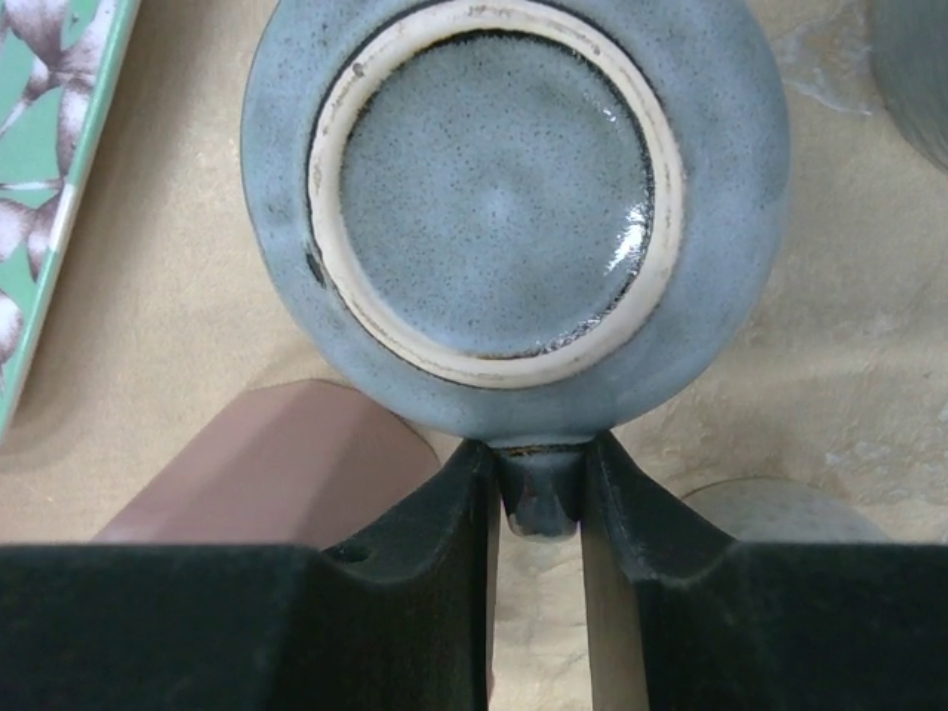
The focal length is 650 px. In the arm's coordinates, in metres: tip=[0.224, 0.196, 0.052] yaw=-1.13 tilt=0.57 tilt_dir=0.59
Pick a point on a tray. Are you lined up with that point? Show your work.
Tray: pixel (15, 59)
Spot straight below the gripper: (541, 431)
Gap right in the image ≈ -0.139 m
Gap up in the image ≈ 0.084 m
Image right, in the arm's axes = (cos(yaw), sin(yaw)) = (cos(-1.13), sin(-1.13)) = (0.427, -0.904)
Image up, in the arm's axes = (-sin(yaw), cos(yaw)) = (0.904, 0.427)
Move = gap right × image right + gap up × image up = -0.139 × (0.427, -0.904) + 0.084 × (0.904, 0.427) = (0.017, 0.162) m
Goal = tip + move = (0.224, 0.196) + (0.017, 0.162) = (0.241, 0.358) m
Length of the move = √(0.017² + 0.162²) = 0.163 m
Lined up (within 0.02 m)? 0.163 ≥ 0.02, so no
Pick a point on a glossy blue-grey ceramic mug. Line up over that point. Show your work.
Glossy blue-grey ceramic mug: pixel (516, 154)
Spot straight below the gripper: (541, 431)
Gap right in the image ≈ 0.001 m
Gap up in the image ≈ 0.063 m
Image right, in the arm's axes = (cos(yaw), sin(yaw)) = (cos(-1.13), sin(-1.13)) = (0.427, -0.904)
Image up, in the arm's axes = (-sin(yaw), cos(yaw)) = (0.904, 0.427)
Move = gap right × image right + gap up × image up = 0.001 × (0.427, -0.904) + 0.063 × (0.904, 0.427) = (0.057, 0.026) m
Goal = tip + move = (0.224, 0.196) + (0.057, 0.026) = (0.281, 0.222) m
Length of the move = √(0.057² + 0.026²) = 0.063 m
Already lined up (within 0.02 m)? 0.063 ≥ 0.02, so no
